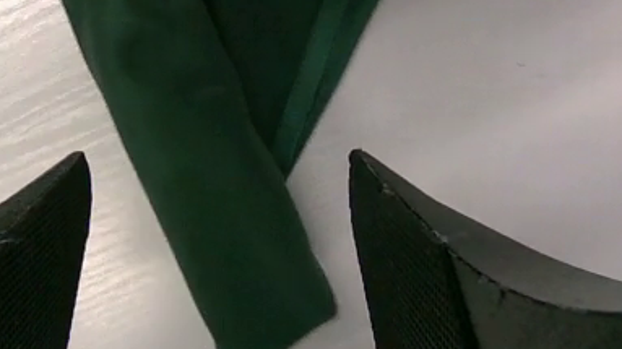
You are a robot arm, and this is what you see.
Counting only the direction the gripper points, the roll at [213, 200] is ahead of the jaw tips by 17 millimetres.
